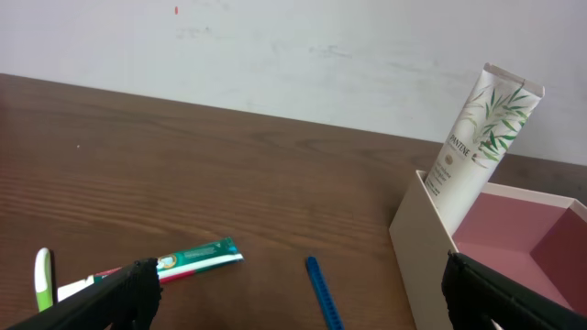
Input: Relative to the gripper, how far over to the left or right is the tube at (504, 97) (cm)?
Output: right 16.5
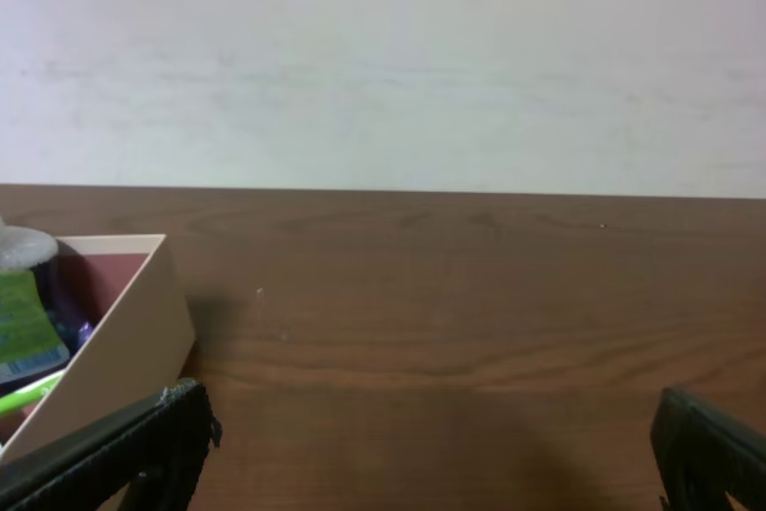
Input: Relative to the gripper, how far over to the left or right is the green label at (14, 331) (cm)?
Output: left 25.5
